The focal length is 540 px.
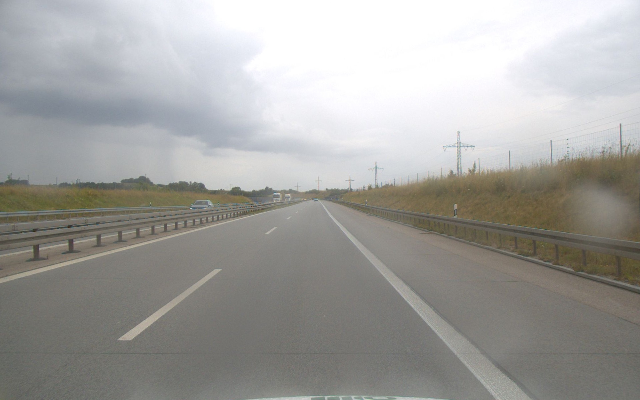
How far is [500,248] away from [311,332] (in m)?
11.5

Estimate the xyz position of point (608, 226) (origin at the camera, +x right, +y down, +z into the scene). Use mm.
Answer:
(7300, 729, 13846)

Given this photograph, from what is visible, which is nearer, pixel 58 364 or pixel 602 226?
pixel 58 364

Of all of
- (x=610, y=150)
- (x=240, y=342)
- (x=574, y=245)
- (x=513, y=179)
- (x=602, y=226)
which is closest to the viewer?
(x=240, y=342)

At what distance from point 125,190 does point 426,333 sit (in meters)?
70.6

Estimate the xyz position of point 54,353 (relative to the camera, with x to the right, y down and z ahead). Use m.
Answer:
(-2.66, 1.47, 5.30)

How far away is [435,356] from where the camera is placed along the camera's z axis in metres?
5.37

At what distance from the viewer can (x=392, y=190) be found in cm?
6702

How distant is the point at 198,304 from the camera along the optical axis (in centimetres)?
779

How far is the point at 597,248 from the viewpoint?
11253 millimetres

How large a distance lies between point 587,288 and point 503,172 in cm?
2030

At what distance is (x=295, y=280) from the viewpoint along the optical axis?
1021 cm

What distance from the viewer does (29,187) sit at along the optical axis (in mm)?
46888

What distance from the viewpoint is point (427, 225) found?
1097 inches

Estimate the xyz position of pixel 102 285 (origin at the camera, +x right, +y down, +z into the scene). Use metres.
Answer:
(-3.91, 1.48, 9.48)

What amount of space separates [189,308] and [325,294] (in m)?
2.24

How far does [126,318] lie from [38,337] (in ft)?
3.54

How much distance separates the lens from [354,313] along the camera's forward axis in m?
7.35

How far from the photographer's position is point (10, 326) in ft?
20.8

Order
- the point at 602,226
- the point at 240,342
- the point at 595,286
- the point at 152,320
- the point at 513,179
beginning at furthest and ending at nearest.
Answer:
the point at 513,179
the point at 602,226
the point at 595,286
the point at 152,320
the point at 240,342

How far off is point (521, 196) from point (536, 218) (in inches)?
166

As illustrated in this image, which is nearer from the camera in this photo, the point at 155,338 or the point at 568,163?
the point at 155,338

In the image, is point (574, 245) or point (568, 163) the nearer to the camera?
point (574, 245)
